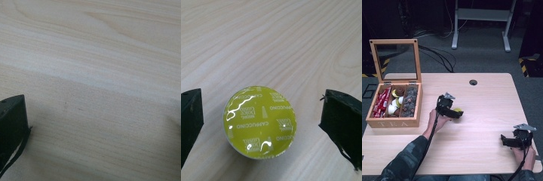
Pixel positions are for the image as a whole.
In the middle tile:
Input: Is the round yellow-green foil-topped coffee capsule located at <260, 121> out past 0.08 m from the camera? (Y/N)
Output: Y
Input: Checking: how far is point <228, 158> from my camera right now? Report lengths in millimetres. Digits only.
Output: 131
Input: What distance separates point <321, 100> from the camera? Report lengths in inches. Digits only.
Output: 7
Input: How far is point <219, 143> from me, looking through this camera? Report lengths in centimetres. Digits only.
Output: 13
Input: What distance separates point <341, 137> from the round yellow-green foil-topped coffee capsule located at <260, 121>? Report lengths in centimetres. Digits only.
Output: 5
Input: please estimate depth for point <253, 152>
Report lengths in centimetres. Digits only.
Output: 10
